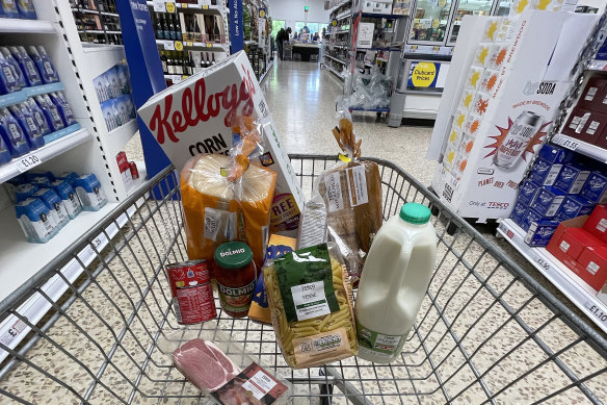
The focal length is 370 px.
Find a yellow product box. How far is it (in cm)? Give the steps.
Pixel: (260, 292)
Edges: (255, 320), (283, 236)
Span in pixels = sqrt((283 - 255)**2 + (320 - 236)**2) = 89 px
Actual span ~ 15.2 cm
Depth = focal length * actual span / span in pixels = 370 * 15.2 / 89 = 63.2 cm
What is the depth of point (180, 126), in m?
0.695
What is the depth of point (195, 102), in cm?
67.7
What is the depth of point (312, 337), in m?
0.569
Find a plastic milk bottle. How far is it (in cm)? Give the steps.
Pixel: (394, 282)
Edges: (371, 359), (417, 205)
Span in pixels = sqrt((417 - 371)**2 + (359 - 205)**2) = 161 px
Actual span ~ 24.8 cm
Depth = focal length * actual span / span in pixels = 370 * 24.8 / 161 = 57.0 cm
